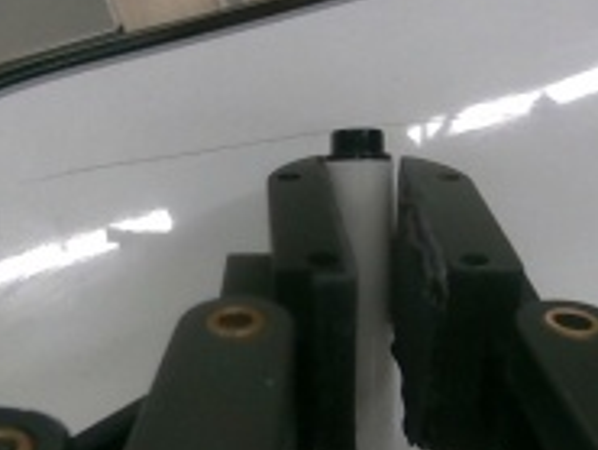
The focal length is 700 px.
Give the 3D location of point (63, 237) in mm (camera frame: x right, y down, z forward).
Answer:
(-38, 2, 115)

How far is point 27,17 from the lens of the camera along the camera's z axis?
142.1 cm

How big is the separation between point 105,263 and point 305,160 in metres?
0.037

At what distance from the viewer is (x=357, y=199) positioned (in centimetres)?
10.4

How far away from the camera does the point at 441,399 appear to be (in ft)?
0.280

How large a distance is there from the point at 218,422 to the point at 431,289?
0.117 feet

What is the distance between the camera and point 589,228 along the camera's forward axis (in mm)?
126

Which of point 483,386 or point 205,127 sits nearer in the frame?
point 483,386

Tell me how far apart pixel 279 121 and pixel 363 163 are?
0.023 m

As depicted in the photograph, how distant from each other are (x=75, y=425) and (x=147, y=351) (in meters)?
0.017

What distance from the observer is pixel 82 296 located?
11.5cm

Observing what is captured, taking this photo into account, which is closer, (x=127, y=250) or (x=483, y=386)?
(x=483, y=386)

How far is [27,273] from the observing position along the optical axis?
0.114 meters

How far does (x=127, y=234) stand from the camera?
0.117 m

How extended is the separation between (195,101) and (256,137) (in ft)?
0.038

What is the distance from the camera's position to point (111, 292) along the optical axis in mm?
116

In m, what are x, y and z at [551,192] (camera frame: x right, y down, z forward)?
(0.045, -0.006, 0.126)

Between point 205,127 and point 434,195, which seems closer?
point 434,195

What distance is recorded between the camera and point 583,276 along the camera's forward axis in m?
0.126

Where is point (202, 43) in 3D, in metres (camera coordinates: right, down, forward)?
(-0.016, -0.030, 0.120)

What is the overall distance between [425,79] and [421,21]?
10 mm
